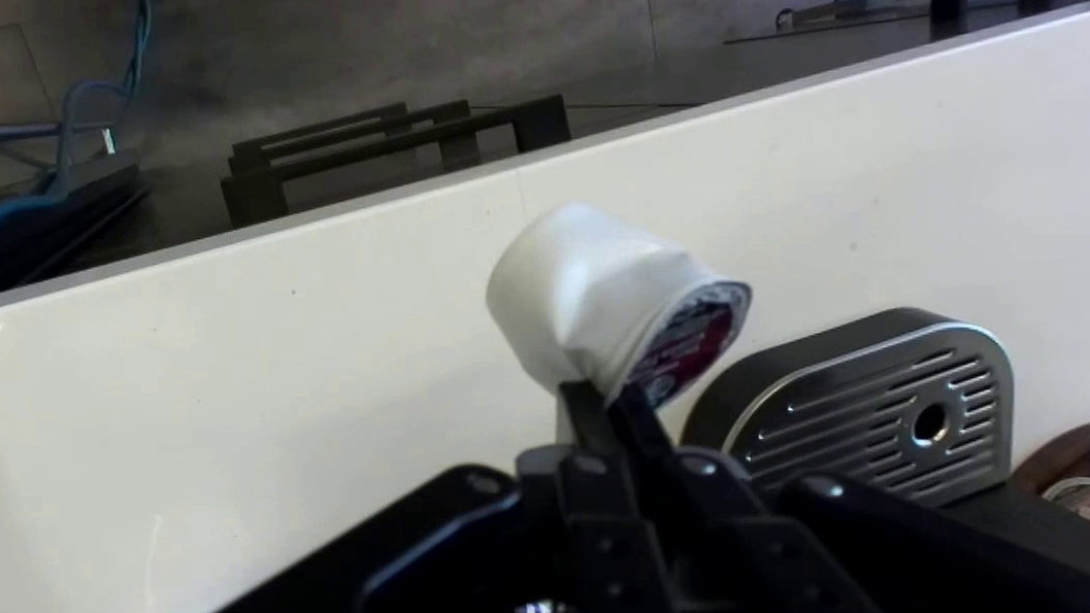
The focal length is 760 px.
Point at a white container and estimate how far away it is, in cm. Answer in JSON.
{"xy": [617, 315], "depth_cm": 16.1}
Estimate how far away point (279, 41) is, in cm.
113.1
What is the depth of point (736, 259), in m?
0.42
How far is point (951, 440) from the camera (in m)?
0.45
